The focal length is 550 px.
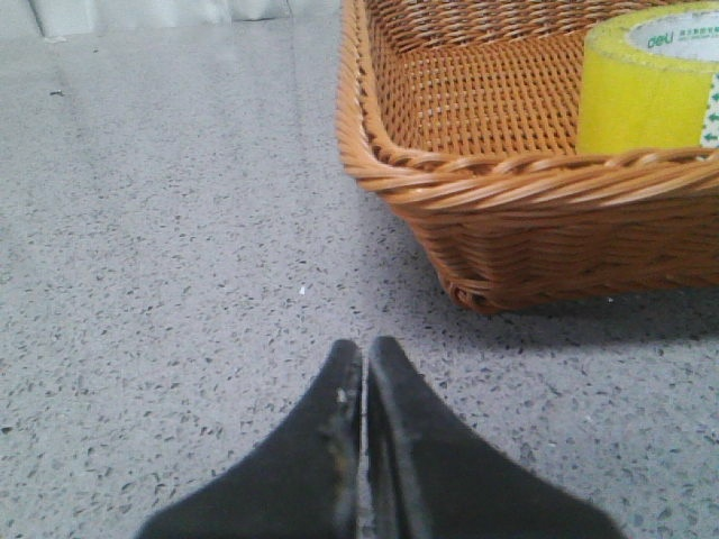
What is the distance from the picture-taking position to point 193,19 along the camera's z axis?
0.618 meters

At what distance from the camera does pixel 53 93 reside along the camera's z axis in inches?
17.98

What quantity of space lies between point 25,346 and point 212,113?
22.5 centimetres

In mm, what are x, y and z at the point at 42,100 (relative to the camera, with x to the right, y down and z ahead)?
(-252, -116, 443)

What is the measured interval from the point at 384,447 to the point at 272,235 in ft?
0.600

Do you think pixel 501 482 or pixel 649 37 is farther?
pixel 649 37

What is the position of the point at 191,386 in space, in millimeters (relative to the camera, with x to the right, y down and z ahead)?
(-54, 45, 179)

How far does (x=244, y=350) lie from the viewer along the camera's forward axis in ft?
0.625

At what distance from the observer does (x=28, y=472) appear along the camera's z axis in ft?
0.519

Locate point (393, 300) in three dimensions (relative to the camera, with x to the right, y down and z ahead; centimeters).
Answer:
(1.3, 2.0, 20.6)

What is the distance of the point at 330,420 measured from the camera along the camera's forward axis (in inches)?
3.01

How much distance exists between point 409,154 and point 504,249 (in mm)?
42

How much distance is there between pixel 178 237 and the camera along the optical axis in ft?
0.836

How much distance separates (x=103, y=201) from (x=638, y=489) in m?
0.266

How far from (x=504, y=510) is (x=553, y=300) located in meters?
0.140

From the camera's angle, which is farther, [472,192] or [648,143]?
[648,143]

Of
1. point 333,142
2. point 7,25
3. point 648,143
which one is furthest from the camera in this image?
point 7,25

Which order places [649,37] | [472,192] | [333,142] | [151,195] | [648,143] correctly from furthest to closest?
[333,142] > [151,195] > [649,37] > [648,143] > [472,192]

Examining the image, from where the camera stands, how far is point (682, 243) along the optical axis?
0.522 ft

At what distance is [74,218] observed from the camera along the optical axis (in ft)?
0.912

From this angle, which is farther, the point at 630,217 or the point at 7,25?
the point at 7,25

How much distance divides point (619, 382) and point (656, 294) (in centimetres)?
4.6

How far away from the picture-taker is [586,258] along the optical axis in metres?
0.165
